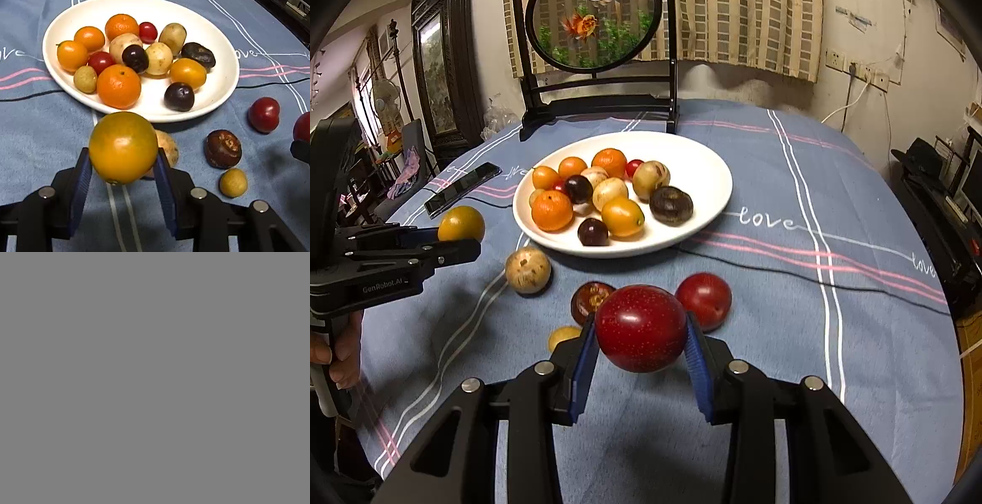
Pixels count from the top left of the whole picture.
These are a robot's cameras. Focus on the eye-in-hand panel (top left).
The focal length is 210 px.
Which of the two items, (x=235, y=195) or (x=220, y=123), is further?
(x=220, y=123)

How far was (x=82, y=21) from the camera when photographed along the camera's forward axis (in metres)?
0.27

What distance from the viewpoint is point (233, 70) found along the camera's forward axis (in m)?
0.25

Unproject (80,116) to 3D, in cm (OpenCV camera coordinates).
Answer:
(-7.2, -0.9, 19.6)

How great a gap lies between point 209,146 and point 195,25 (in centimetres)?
21.0

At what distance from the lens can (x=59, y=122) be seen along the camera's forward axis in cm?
19.6

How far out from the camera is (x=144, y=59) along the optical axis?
0.21 metres

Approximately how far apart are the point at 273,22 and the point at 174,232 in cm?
56.2

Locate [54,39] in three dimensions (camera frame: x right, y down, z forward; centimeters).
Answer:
(-12.3, -10.6, 22.6)

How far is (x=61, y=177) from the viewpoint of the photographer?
0.290 feet

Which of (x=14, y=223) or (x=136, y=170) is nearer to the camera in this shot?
(x=14, y=223)

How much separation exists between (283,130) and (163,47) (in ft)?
0.64

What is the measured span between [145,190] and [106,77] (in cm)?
10.8

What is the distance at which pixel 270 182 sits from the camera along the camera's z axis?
0.20 m

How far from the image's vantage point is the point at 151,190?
18.0 centimetres

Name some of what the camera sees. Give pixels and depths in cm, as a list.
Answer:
- brown fruit (222,149): 19.3 cm
- white plate (225,73): 25.8 cm
- yellow-orange citrus fruit (123,147): 9.8 cm
- red plum (263,115): 22.2 cm

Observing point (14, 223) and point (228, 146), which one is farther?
point (228, 146)

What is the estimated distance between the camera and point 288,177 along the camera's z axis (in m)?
0.21
